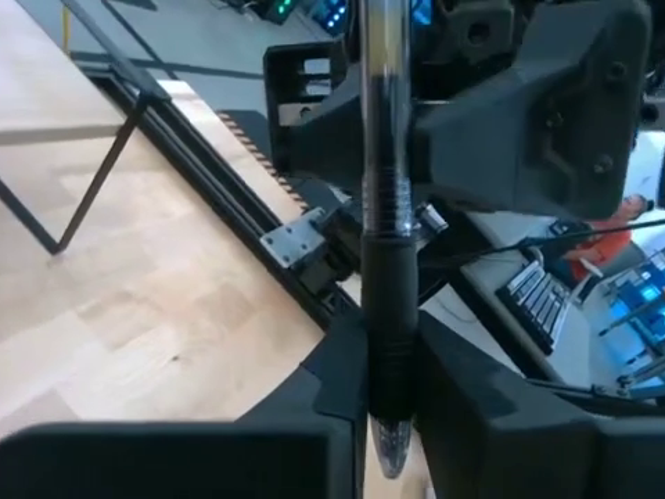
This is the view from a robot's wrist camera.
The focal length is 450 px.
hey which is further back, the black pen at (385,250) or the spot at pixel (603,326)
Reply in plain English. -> Between the black pen at (385,250) and the spot at pixel (603,326), the more distant from the lens is the spot at pixel (603,326).
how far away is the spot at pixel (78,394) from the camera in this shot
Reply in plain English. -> The range from the camera to the spot at pixel (78,394) is 324 mm.
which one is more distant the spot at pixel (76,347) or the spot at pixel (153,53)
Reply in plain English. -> Depth comparison of the spot at pixel (76,347) and the spot at pixel (153,53): the farther is the spot at pixel (153,53).
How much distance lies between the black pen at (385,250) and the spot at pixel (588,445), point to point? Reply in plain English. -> The spot at pixel (588,445) lies at a distance from the black pen at (385,250) of about 57 mm.
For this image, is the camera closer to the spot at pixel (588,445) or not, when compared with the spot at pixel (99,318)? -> Yes.
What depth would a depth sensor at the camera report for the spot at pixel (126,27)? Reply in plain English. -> In this image, the depth of the spot at pixel (126,27) is roughly 2553 mm.
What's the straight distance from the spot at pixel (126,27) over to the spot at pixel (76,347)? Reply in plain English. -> The segment joining the spot at pixel (126,27) and the spot at pixel (76,347) has a length of 2746 mm.
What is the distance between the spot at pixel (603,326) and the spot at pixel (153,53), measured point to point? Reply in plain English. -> The distance from the spot at pixel (603,326) to the spot at pixel (153,53) is 4839 mm.
